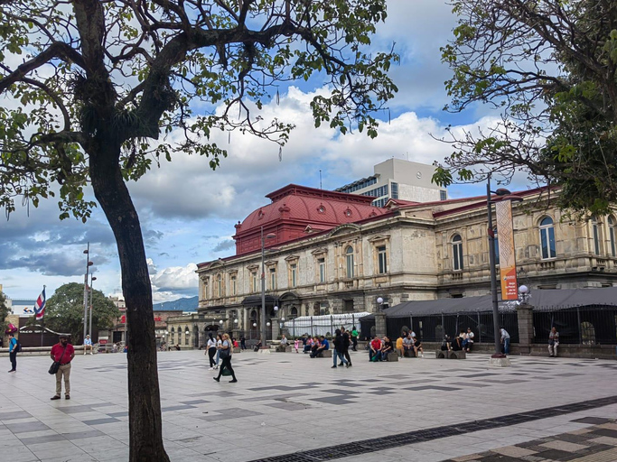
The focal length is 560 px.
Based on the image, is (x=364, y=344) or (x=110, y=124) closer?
(x=110, y=124)

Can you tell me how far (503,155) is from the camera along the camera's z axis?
1266cm

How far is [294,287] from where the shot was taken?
57.5 meters

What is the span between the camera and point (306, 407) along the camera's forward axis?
1206 cm

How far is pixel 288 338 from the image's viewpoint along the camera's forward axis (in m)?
51.1

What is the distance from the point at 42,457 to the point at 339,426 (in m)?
4.71

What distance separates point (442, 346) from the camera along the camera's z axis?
28887 mm

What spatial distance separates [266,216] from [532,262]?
113 ft

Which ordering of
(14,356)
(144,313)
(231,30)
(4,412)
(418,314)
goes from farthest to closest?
1. (418,314)
2. (14,356)
3. (4,412)
4. (231,30)
5. (144,313)

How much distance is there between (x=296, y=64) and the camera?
924 centimetres

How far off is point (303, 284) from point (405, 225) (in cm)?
1536

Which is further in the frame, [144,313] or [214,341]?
[214,341]

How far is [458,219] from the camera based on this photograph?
42572 mm

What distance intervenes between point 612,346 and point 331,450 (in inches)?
851

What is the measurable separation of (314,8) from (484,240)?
33.8 metres

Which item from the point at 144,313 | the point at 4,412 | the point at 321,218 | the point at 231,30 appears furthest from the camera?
the point at 321,218

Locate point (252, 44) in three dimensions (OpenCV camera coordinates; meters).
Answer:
(-0.87, -2.90, 8.64)

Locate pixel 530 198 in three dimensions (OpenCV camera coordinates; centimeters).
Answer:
(1405, -203, 3505)

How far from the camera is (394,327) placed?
38738mm

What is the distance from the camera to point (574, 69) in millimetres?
13811

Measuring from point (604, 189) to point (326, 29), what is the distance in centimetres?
867

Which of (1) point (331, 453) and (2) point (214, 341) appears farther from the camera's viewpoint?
(2) point (214, 341)

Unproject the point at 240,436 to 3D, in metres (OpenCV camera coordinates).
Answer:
(-1.11, 3.36, 9.10)
